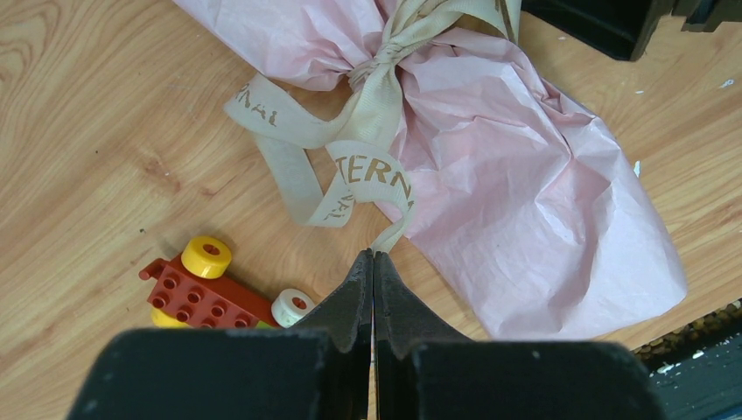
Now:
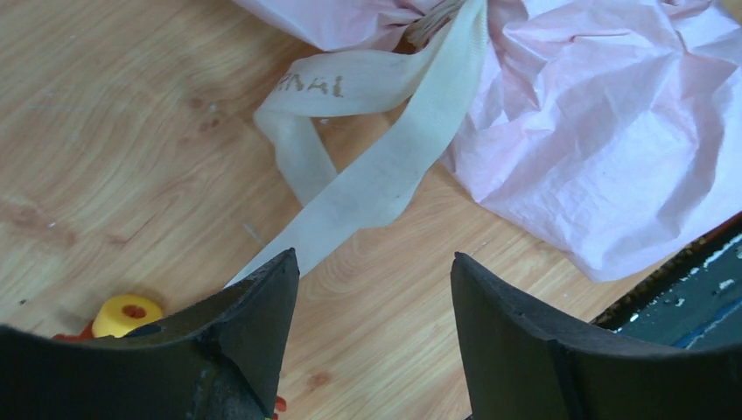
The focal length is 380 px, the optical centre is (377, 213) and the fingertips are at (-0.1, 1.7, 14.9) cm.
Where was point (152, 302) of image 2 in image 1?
[226, 246]
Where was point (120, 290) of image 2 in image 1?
[205, 232]
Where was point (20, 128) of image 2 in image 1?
[157, 100]
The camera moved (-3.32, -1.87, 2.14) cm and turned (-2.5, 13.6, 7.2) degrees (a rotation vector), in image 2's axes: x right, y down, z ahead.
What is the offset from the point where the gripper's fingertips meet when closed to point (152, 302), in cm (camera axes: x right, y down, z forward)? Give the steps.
Match in image 1: (226, 246)
Lens distortion: small
With the camera's turn undone = (226, 246) rotated by (2.5, -13.6, -7.2) degrees = (115, 260)
Disparity in y = 260 - 302 = -42 px
Pixels from centre = 260 - 213 = 47 px
Depth = (focal length * move down - pixels from centre * move ahead) / disparity = (380 * (-1.87) - 47 * 2.14) / (-42) = (-710.6 - 100.58) / (-42) = -811.18 / (-42) = 19.3 cm
Right of the camera: about -11.6 cm
Down from the camera: about 4.6 cm
From the fingertips = (right, down, depth) - fingertips = (-11.6, 4.6, 19.3) - (-0.1, 1.7, 14.9) = (-11.5, 2.9, 4.4) cm
Between the fingers? no
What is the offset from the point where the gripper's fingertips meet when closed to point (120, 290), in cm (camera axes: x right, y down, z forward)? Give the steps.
Match in image 1: (205, 232)
Lens distortion: small
With the camera's turn undone = (205, 232) rotated by (2.5, -13.6, -7.2) degrees = (85, 248)
Disparity in y = 248 - 290 = -42 px
Pixels from centre = 248 - 213 = 35 px
Depth = (focal length * move down - pixels from centre * move ahead) / disparity = (380 * (-1.87) - 35 * 2.14) / (-42) = (-710.6 - 74.9) / (-42) = -785.5 / (-42) = 18.7 cm
Right of the camera: about -12.9 cm
Down from the camera: about 3.8 cm
From the fingertips = (right, down, depth) - fingertips = (-12.9, 3.8, 18.7) - (-0.1, 1.7, 14.9) = (-12.8, 2.1, 3.8) cm
Between the fingers? no
